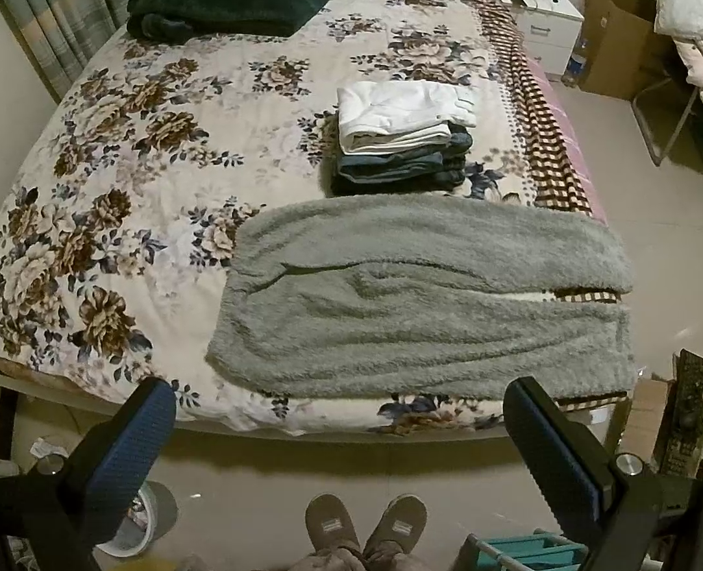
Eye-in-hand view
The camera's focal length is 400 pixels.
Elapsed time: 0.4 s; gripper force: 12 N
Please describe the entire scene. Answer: A bed with a floral cover fills much of the view, with a pair of fluffy trousers spread flat near its edge and a stack of folded clothes behind them. Two dark gripper jaws extend into the lower part of the image, and a person's feet are visible on the floor between them. A white set of drawers and a cardboard box stand in the background at the upper right.
Check whether the distance from the camera to the floral bed at (128, 187) exceeds 150 centimetres. Yes or no? Answer: no
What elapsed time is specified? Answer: The specified elapsed time is 0.4 s.
Please tell me the depth of the surface at (89, 252) as seen from the camera. No need to be exact. Answer: approx. 80 centimetres
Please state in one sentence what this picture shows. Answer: The picture shows a bed seen from above its edge, with clothing laid out and stacked on it, and two gripper jaws at the bottom of the view.
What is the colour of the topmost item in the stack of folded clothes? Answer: White
